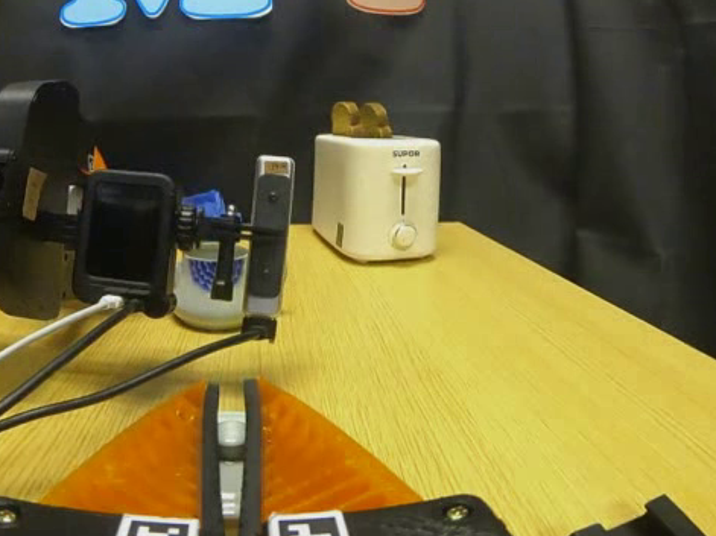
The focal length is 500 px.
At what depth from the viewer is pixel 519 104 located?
78.2 cm

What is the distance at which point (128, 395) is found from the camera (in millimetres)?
286

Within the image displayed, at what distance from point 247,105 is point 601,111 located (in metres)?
0.598

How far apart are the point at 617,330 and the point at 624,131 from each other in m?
0.453

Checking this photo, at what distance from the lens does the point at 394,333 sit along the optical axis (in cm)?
42.0

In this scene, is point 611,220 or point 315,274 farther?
point 611,220

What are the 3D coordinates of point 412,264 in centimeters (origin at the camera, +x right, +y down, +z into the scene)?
(6.9, -0.3, 61.1)

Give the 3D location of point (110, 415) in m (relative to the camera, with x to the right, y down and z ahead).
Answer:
(-0.143, 0.111, 0.261)

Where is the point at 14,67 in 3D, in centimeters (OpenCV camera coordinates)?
(-54.7, -35.7, 57.6)

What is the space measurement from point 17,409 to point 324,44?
0.721 metres

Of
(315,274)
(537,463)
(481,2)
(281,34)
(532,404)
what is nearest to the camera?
(537,463)

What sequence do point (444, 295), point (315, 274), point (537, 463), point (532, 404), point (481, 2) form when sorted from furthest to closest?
point (481, 2)
point (315, 274)
point (444, 295)
point (532, 404)
point (537, 463)

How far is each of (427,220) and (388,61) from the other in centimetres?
35.9

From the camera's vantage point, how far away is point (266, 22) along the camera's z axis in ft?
2.200

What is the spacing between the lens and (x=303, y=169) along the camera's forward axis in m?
0.777

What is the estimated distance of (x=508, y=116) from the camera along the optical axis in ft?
2.609

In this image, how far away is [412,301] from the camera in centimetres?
49.4

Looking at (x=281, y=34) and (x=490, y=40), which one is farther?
(x=490, y=40)

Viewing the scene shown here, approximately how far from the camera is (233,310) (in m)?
0.394

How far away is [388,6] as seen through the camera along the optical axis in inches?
28.34

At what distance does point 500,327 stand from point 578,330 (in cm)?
7.8

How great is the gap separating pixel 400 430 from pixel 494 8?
811 millimetres

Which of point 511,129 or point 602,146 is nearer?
point 602,146
